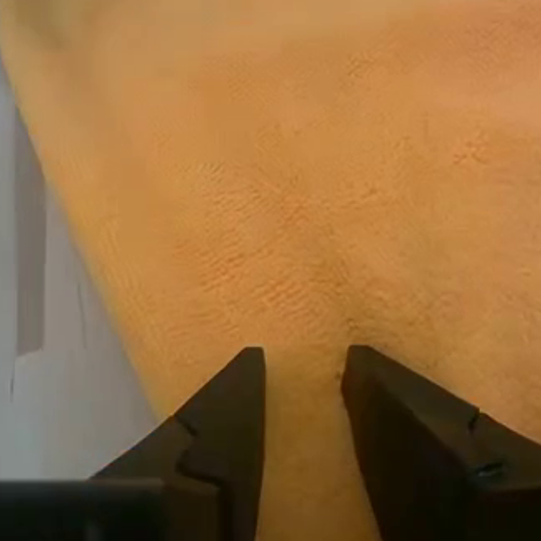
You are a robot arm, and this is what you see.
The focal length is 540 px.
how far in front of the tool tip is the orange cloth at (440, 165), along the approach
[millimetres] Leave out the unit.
16
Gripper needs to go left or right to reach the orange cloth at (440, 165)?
right
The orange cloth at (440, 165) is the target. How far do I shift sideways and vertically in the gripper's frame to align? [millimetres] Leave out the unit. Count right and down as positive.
28, -37
